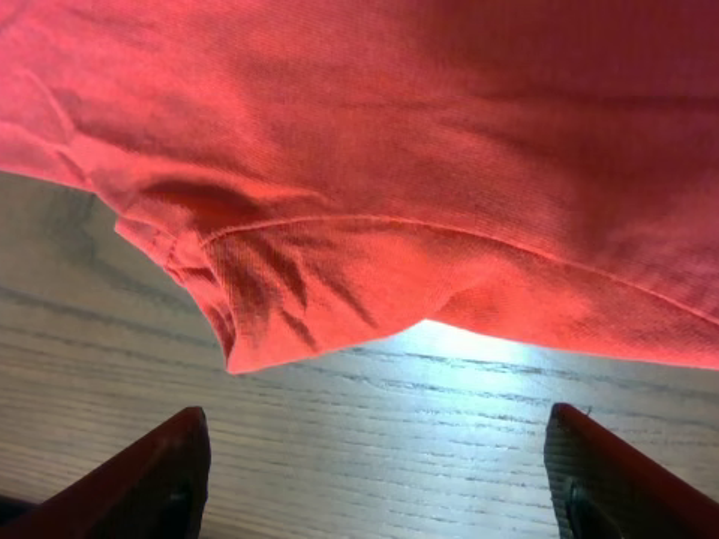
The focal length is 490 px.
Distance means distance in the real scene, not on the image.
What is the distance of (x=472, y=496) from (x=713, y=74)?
0.15 metres

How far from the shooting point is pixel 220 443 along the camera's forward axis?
19.9 cm

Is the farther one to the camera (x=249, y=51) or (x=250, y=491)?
(x=250, y=491)

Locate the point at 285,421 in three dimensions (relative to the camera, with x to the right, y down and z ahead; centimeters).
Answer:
(-2.8, 5.7, 18.3)

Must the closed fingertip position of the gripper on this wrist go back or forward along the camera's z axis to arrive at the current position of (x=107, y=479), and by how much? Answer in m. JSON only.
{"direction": "back", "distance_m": 0.029}

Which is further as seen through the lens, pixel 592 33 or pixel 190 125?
pixel 190 125

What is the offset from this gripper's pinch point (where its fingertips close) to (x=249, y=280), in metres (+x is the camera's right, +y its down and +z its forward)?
(-0.031, -0.032, 0.029)

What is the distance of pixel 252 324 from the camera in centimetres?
12.6

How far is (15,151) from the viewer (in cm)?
16.2

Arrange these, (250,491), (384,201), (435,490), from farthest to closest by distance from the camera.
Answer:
(250,491), (435,490), (384,201)

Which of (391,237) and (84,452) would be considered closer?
(391,237)

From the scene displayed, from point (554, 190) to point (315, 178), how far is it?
59mm

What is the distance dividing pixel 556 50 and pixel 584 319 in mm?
63

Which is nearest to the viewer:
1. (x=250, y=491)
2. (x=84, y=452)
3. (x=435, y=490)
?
(x=435, y=490)

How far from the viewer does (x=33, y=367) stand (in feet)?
0.70

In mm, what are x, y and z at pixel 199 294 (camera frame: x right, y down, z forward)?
(-52, 8, 161)

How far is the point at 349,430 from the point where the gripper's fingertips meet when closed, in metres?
0.08

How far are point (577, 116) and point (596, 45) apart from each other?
0.048 feet

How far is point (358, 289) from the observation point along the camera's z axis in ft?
0.44

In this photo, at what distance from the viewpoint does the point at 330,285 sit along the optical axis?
13.1 cm

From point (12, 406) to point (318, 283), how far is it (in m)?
0.19

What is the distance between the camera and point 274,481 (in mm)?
200

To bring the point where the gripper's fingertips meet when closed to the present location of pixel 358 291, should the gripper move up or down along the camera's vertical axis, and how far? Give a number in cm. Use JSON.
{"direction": "up", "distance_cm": 2.8}

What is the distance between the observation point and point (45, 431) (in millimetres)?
233

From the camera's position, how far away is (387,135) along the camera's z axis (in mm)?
120

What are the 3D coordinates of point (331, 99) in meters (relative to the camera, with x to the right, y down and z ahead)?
(-0.007, -0.042, 0.121)

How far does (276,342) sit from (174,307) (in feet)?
0.20
